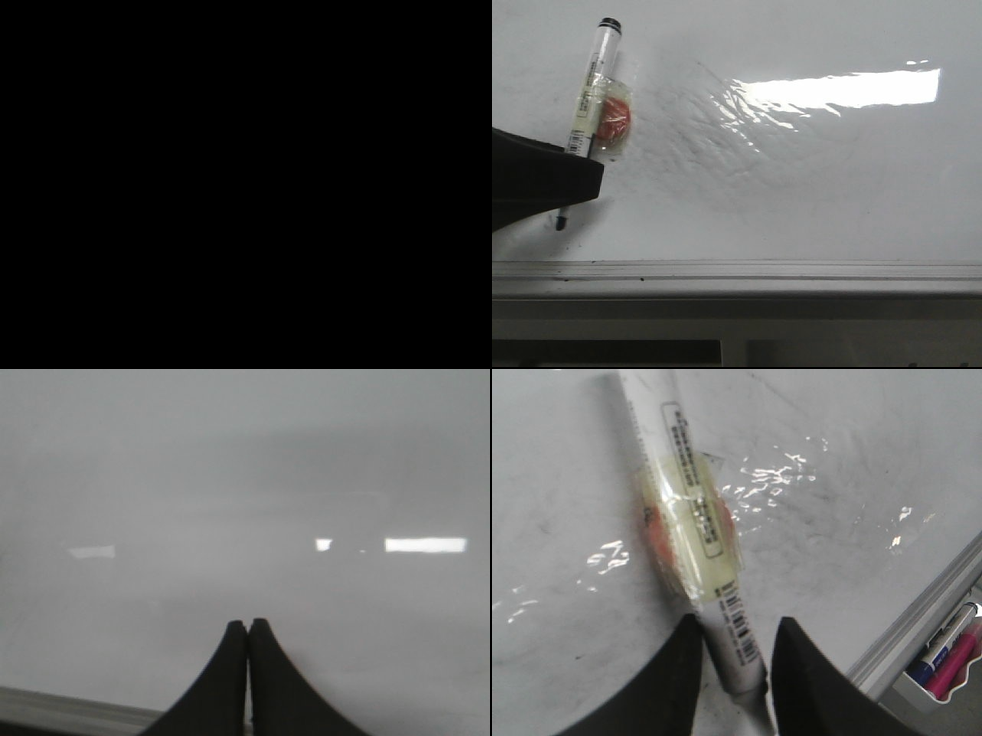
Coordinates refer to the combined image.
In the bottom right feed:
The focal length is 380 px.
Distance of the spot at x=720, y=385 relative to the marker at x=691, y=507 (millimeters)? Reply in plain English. The actual distance between the marker at x=691, y=507 and the spot at x=720, y=385 is close to 52 mm.
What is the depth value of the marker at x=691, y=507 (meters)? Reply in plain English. The range from the camera to the marker at x=691, y=507 is 0.106 m.
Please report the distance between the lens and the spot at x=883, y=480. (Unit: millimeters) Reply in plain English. The range from the camera to the spot at x=883, y=480 is 210 mm.
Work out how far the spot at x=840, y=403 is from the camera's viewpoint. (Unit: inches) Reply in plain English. In this image, the depth of the spot at x=840, y=403 is roughly 7.1 in.
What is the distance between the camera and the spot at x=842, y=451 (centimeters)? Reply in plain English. Seen from the camera, the spot at x=842, y=451 lies at a depth of 18.3 cm.
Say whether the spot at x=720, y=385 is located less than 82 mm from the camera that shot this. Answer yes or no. no
